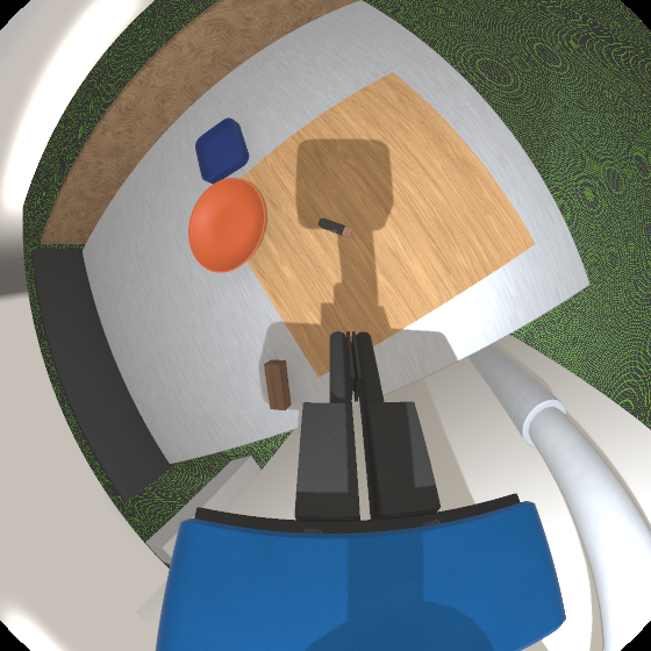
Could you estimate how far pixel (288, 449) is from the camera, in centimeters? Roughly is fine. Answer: The camera is 105 cm from pixel (288, 449).
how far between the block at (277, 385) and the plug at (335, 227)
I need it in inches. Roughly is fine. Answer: Roughly 10 in.
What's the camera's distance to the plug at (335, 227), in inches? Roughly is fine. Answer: Close to 15 in.
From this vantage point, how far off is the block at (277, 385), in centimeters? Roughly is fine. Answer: Looks like 44 cm.
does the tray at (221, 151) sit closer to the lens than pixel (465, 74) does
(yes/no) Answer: Yes
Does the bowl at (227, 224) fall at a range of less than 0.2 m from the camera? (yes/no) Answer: No
